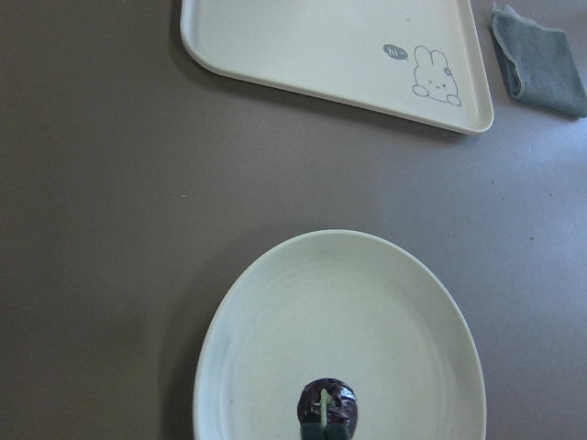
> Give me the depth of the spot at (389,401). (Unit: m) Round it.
Roughly 0.30 metres.
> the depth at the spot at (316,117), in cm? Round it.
Somewhere near 35 centimetres.
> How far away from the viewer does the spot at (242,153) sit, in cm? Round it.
31 centimetres, roughly.
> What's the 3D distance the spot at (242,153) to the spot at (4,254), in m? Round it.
It's about 0.16 metres.
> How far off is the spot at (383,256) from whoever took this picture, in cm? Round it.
I'd estimate 31 centimetres.
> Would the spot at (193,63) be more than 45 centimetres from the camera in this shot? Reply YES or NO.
NO.
